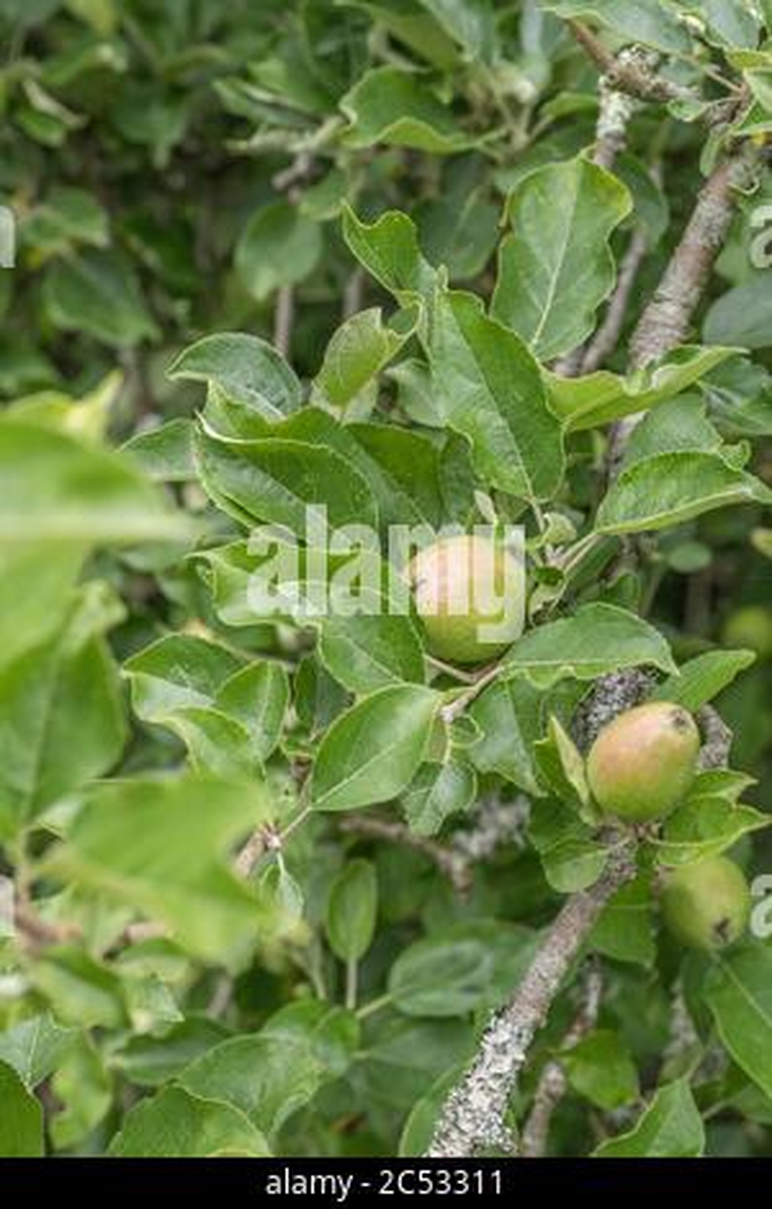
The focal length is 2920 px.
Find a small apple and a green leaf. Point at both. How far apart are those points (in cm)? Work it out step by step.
Small apple: at (467, 598), depth ≈ 91.5 cm
Green leaf: at (171, 857), depth ≈ 70.7 cm
Offset across the image ≈ 10.0 cm
Depth offset = 91.5 - 70.7 = 20.8 cm
Total distance = sqrt(offset across the image^2 + depth offset^2) = sqrt(10.0^2 + 20.8^2) = 23.1 cm
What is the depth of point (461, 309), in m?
0.933
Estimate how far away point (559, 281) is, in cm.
98.2
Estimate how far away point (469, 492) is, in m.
0.984
